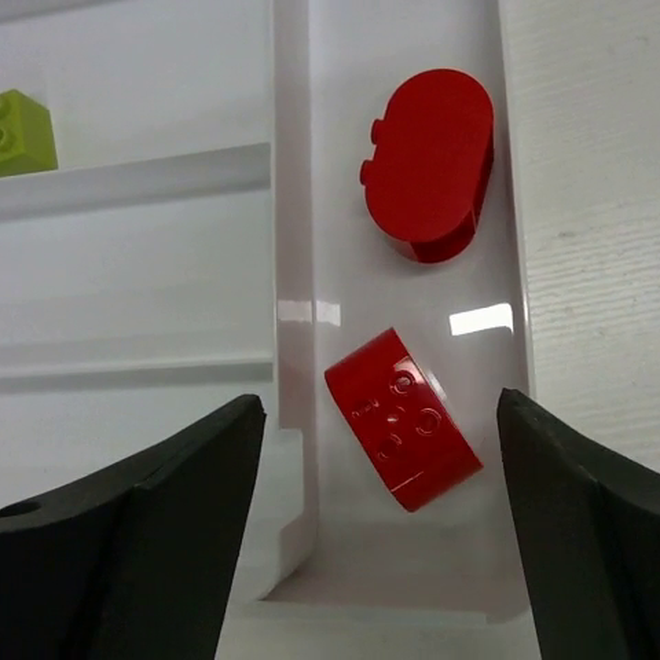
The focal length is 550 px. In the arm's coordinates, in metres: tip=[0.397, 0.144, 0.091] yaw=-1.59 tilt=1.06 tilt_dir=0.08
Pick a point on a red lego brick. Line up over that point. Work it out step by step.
Red lego brick: pixel (403, 426)
Going straight down, the gripper lands at: (407, 410)
Error right in the image ≈ -0.002 m
Error up in the image ≈ -0.006 m
Image right, in the arm's axes = (cos(yaw), sin(yaw)) = (cos(-1.59), sin(-1.59)) = (-0.019, -1.000)
Image up, in the arm's axes = (-sin(yaw), cos(yaw)) = (1.000, -0.019)
Move = error right · image right + error up · image up = -0.002 · (-0.019, -1.000) + (-0.006) · (1.000, -0.019) = (-0.006, 0.002) m
Goal = tip + move = (0.397, 0.144) + (-0.006, 0.002) = (0.391, 0.146) m
Distance to move = √((-0.006)² + 0.002²) = 0.006 m
Lined up before moving (within 0.02 m)? 0.006 < 0.02, so yes
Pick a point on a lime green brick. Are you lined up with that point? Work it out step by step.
Lime green brick: pixel (6, 134)
Going straight down, the gripper lands at: (407, 410)
Error right in the image ≈ -0.169 m
Error up in the image ≈ 0.120 m
Image right, in the arm's axes = (cos(yaw), sin(yaw)) = (cos(-1.59), sin(-1.59)) = (-0.019, -1.000)
Image up, in the arm's axes = (-sin(yaw), cos(yaw)) = (1.000, -0.019)
Move = error right · image right + error up · image up = -0.169 · (-0.019, -1.000) + 0.120 · (1.000, -0.019) = (0.123, 0.167) m
Goal = tip + move = (0.397, 0.144) + (0.123, 0.167) = (0.520, 0.311) m
Distance to move = √(0.123² + 0.167²) = 0.207 m
Lined up (within 0.02 m)? 0.207 ≥ 0.02, so no
